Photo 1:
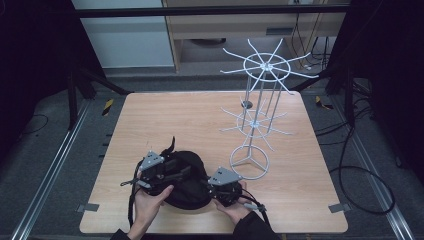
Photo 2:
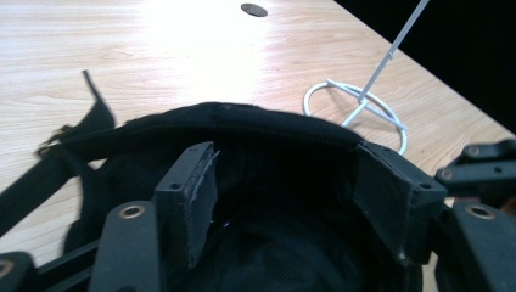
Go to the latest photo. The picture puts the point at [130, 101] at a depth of 257 mm.
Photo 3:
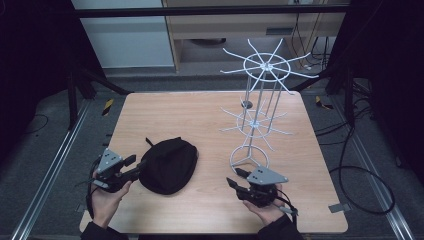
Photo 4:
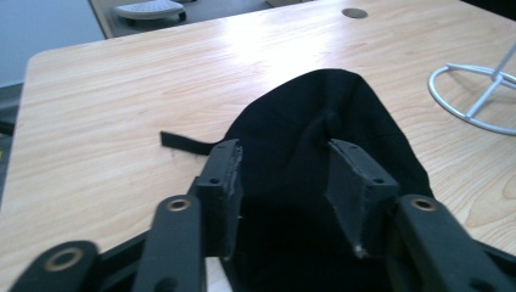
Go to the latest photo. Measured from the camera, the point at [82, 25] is 1097 mm away.
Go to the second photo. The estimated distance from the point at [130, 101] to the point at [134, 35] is 121 mm.
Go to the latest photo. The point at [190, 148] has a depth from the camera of 269 mm.
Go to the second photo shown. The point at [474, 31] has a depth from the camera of 811 mm.
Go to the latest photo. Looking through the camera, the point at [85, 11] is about 1075 mm away.
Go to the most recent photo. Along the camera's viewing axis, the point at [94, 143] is 275 mm out.
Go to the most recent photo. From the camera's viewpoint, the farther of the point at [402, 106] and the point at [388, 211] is the point at [402, 106].
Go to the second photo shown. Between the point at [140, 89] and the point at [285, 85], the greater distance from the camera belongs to the point at [285, 85].
